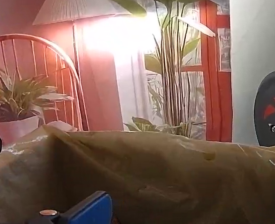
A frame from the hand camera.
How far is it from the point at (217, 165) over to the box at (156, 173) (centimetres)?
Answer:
Approximately 6.5 centimetres.
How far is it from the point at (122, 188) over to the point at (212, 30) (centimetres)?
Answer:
Approximately 75.7 centimetres.
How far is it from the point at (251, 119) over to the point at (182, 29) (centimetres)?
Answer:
Approximately 67.6 centimetres.
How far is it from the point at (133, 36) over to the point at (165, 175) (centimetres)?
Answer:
Approximately 67.8 centimetres.
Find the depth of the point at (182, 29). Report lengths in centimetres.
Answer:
Approximately 94.2 centimetres.
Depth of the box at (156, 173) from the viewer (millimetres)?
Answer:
Approximately 305 millimetres.
